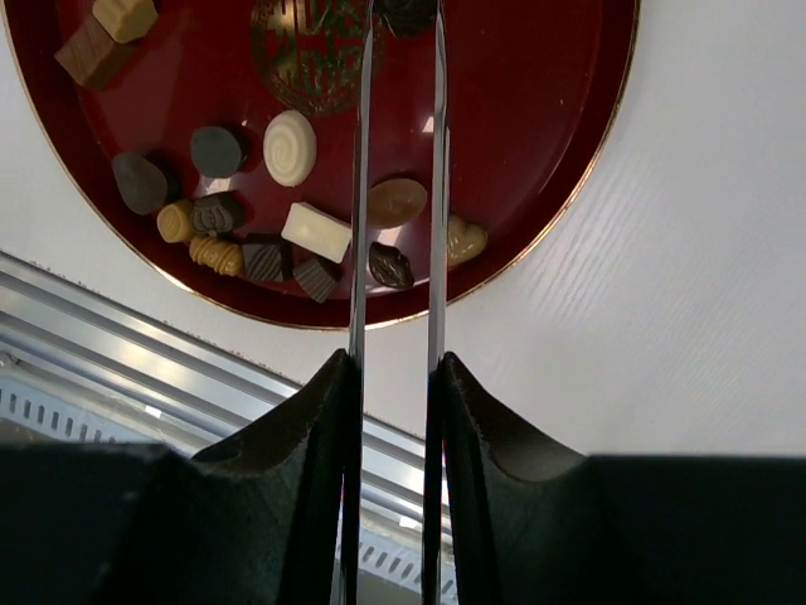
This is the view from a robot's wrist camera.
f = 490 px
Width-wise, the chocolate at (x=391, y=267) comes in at 2.5 cm.
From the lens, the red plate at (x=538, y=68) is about 24.3 cm away.
